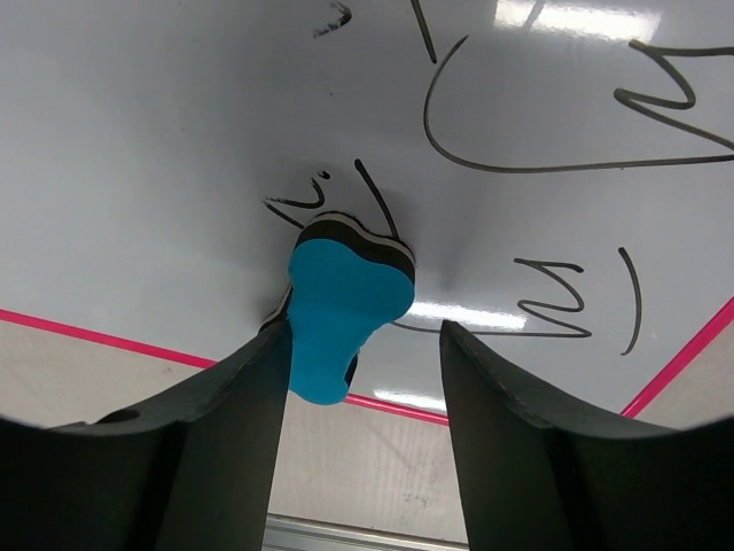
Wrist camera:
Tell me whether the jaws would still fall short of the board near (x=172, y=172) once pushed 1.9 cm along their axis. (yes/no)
yes
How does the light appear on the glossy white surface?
As bright, glaring reflections
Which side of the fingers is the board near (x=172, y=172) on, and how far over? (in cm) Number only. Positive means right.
-6.2
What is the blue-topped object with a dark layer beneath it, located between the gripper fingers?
A whiteboard eraser
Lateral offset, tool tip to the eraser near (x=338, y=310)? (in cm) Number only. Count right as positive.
-0.8
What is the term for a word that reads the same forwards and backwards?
Such a word is called a palindrome.
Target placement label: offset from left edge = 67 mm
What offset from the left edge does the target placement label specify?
The label specifies an offset of 67 mm from the left edge.
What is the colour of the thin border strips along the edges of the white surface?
The border strips are pinkish red.
